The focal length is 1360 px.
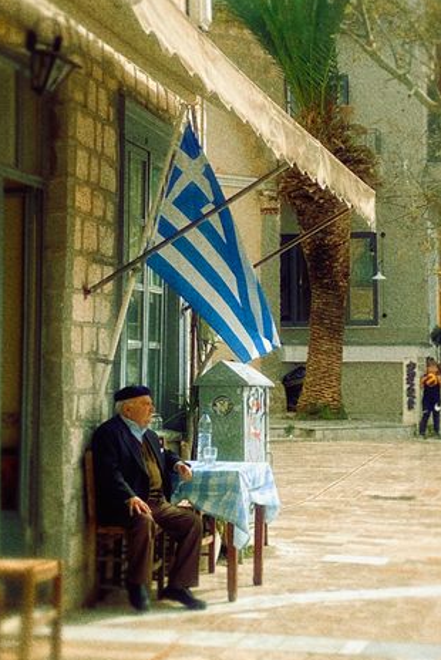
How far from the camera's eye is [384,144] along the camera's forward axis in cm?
690

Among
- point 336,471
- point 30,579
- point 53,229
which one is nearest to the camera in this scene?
point 30,579

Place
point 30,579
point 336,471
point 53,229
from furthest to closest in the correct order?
point 336,471 > point 53,229 > point 30,579

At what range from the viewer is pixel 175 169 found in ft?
23.4

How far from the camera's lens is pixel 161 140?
7.48 m

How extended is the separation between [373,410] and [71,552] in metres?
1.74

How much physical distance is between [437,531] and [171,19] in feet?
8.83

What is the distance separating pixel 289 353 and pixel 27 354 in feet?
6.59

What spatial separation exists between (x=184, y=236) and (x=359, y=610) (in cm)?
218

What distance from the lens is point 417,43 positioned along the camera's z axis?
19.5 feet

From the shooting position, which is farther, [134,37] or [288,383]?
[288,383]

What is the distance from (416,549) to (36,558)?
194 centimetres

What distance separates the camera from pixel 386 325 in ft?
22.3

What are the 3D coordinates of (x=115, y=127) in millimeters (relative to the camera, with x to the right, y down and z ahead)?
(-518, -1003, 6703)

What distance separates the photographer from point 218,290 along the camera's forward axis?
24.3 feet

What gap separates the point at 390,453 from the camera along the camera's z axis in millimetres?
7202

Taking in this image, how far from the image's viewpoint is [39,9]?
5.02 meters

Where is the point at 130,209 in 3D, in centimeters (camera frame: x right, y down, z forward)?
(-47, -63, 708)

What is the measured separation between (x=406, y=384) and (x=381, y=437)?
0.61 metres

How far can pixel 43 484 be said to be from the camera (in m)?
5.87

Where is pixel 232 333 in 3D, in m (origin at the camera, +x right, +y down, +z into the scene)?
(0.07, 0.02, 7.51)

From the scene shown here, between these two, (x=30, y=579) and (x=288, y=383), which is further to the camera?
(x=288, y=383)

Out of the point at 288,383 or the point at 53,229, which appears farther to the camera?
the point at 288,383
